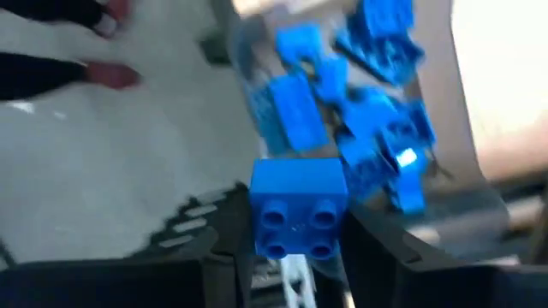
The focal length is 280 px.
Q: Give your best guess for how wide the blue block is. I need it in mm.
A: 30
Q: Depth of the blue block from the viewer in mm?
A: 89
